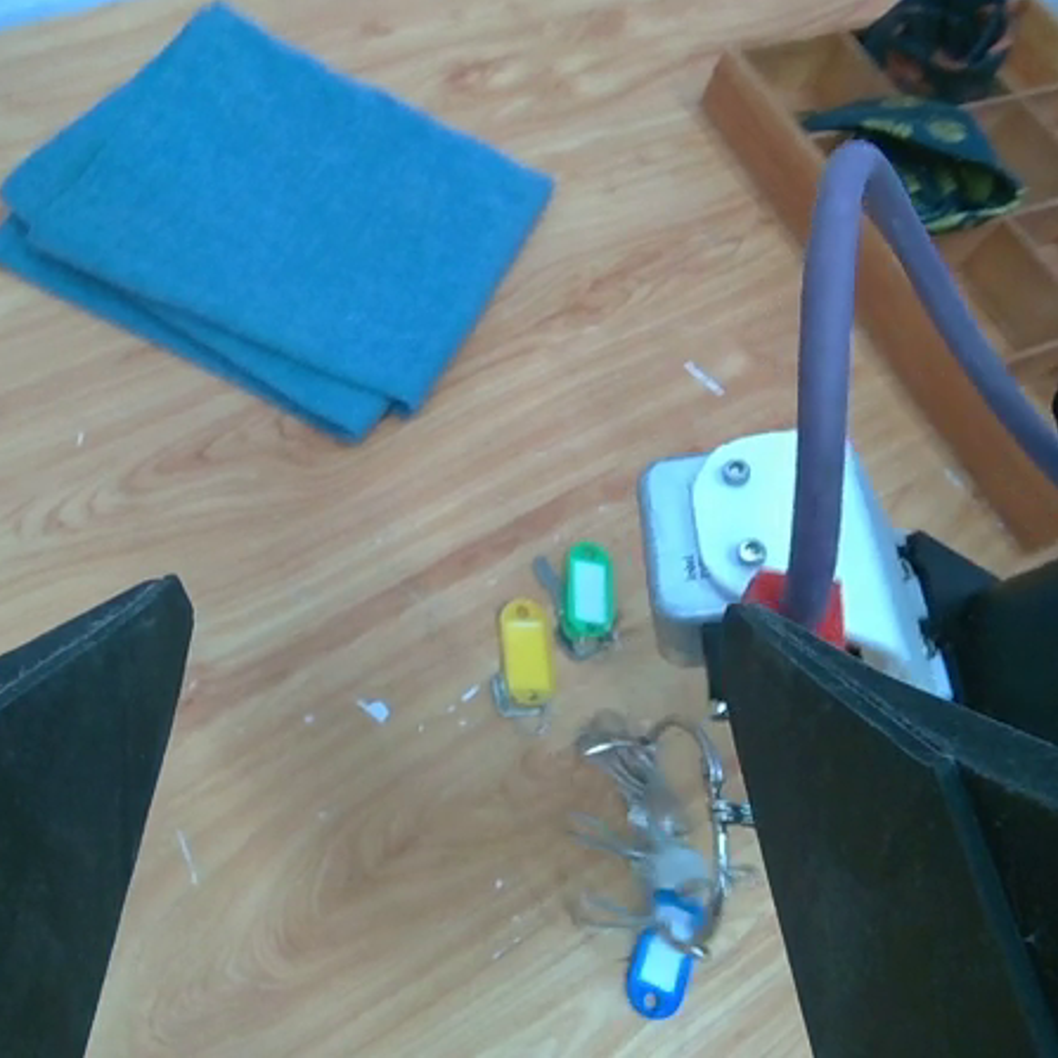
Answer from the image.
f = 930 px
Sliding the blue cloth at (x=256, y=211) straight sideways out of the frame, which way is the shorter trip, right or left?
Left.
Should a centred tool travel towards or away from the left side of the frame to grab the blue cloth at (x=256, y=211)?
Towards.
